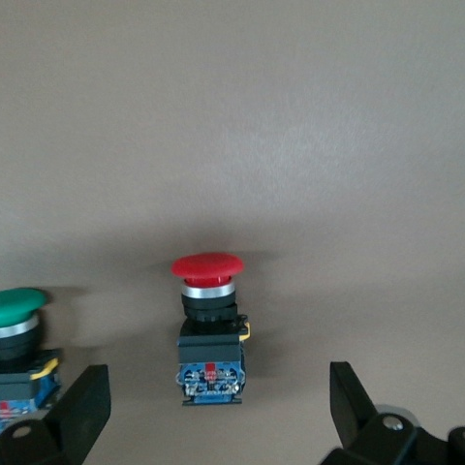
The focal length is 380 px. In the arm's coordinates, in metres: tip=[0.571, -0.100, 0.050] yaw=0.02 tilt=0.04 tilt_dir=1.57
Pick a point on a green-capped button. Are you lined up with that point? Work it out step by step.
Green-capped button: pixel (6, 345)
Where the gripper would land: (223, 340)
Error right in the image: about -0.117 m
Error up in the image: about -0.001 m
Image right, in the arm's axes = (cos(yaw), sin(yaw)) = (cos(0.02), sin(0.02)) = (1.000, 0.020)
Image up, in the arm's axes = (-sin(yaw), cos(yaw)) = (-0.020, 1.000)
Move = error right * image right + error up * image up = -0.117 * (1.000, 0.020) + (-0.001) * (-0.020, 1.000) = (-0.117, -0.003) m
Target = tip + move = (0.571, -0.100) + (-0.117, -0.003) = (0.454, -0.103) m
Length of the move = sqrt((-0.117)^2 + (-0.003)^2) = 0.117 m
Lined up (within 0.02 m)? 0.117 >= 0.02, so no
